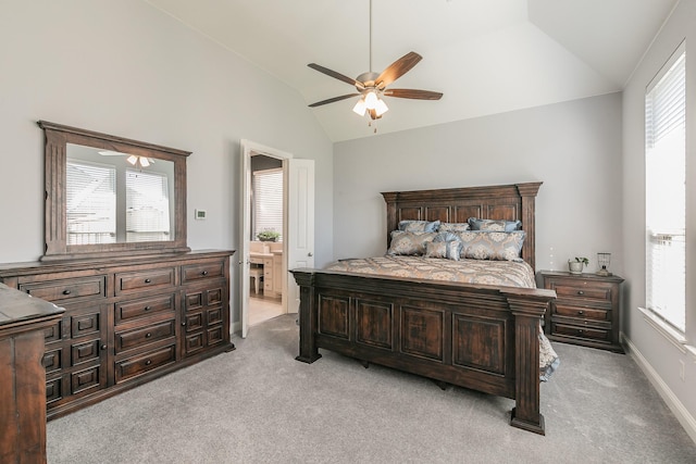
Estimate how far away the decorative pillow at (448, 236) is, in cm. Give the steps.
Endpoints: (433, 238), (458, 236)
Physical span ≈ 31.6 cm
Span in the image = √((458 - 433)² + (238 - 236)²) = 25 px
Focal length ≈ 310 px
Depth = focal length · physical span / span in the image = 310 · 31.6 / 25 = 391.8 cm
